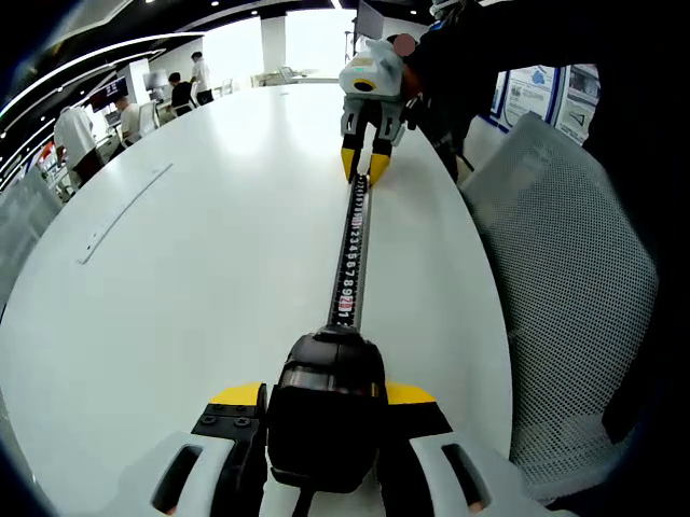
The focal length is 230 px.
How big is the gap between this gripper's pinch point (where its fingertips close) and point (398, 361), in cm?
6.1

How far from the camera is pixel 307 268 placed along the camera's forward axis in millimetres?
208

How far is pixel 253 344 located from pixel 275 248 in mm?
99

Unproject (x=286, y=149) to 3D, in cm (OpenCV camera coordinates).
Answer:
(-8.8, -22.9, 37.4)

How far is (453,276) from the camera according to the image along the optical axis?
0.204m

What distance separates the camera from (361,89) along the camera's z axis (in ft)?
0.660

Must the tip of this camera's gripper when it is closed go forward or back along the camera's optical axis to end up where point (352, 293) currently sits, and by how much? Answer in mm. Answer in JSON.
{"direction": "forward", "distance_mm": 76}

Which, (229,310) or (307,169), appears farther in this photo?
(307,169)

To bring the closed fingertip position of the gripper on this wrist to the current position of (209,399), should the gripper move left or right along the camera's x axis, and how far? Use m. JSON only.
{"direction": "left", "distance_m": 0.097}

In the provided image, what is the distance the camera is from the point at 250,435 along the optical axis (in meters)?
0.060

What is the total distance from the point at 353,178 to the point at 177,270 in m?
0.251

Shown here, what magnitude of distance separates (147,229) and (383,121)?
14.53 inches

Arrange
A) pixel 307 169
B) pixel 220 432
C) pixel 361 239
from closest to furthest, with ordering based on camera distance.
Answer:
pixel 220 432 → pixel 361 239 → pixel 307 169

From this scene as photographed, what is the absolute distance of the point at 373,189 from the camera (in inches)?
11.33

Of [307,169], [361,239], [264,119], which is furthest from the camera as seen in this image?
[264,119]

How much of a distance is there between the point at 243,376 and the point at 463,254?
0.240 m

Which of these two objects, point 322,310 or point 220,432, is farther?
point 322,310

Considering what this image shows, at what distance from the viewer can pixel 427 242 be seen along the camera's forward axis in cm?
22.9

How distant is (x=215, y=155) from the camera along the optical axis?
386 mm

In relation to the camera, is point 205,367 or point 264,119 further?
point 264,119

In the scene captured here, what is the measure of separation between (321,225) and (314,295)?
0.087 metres

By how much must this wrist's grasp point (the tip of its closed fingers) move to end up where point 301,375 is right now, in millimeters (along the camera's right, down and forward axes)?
(-16, -19, -33)

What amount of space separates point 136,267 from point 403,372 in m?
0.317

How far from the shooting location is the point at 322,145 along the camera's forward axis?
0.378 metres

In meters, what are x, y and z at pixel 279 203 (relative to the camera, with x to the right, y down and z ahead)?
(-0.067, -0.086, 0.269)

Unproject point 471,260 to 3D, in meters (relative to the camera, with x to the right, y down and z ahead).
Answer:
(0.150, -0.014, 0.217)

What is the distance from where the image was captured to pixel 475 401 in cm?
13.3
